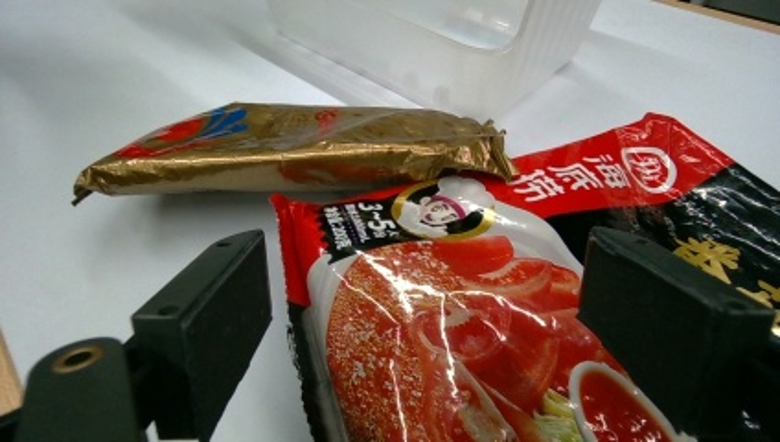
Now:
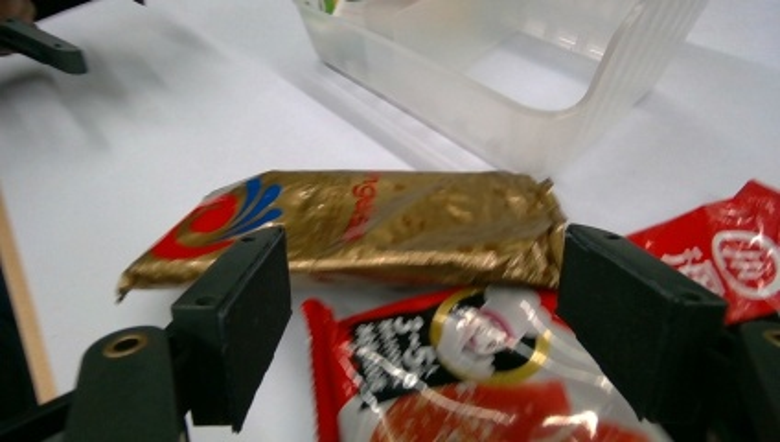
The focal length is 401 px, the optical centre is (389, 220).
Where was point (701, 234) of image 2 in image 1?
[612, 147]
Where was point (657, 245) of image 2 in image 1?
[579, 152]
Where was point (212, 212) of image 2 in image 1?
[178, 128]
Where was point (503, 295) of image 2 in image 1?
[453, 185]
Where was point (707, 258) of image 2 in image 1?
[617, 162]
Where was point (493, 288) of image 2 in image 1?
[445, 181]
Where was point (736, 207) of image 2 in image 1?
[639, 129]
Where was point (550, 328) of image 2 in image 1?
[495, 205]
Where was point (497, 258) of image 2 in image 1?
[448, 147]
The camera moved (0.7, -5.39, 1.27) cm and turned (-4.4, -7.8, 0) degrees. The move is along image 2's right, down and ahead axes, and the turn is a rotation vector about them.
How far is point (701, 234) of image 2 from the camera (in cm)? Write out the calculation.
Match in image 1: (612, 147)
Lens distortion: small
Corrected for the turn = (612, 147) rotated by (4.4, 7.8, 0) degrees = (695, 106)
Disparity in y = 106 - 234 = -128 px
Pixels from centre = 106 - 220 = -114 px
Depth = (focal length * move down - pixels from centre * move ahead) / disparity = (401 * (-5.39) - (-114) * 1.27) / (-128) = (-2161.39 - (-144.78)) / (-128) = -2016.61 / (-128) = 15.8 cm
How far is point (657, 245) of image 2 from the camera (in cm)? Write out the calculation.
Match in image 1: (579, 152)
Lens distortion: small
Corrected for the turn = (579, 152) rotated by (4.4, 7.8, 0) degrees = (655, 113)
Disparity in y = 113 - 245 = -132 px
Pixels from centre = 113 - 220 = -107 px
Depth = (focal length * move down - pixels from centre * move ahead) / disparity = (401 * (-5.39) - (-107) * 1.27) / (-132) = (-2161.39 - (-135.89)) / (-132) = -2025.5 / (-132) = 15.3 cm
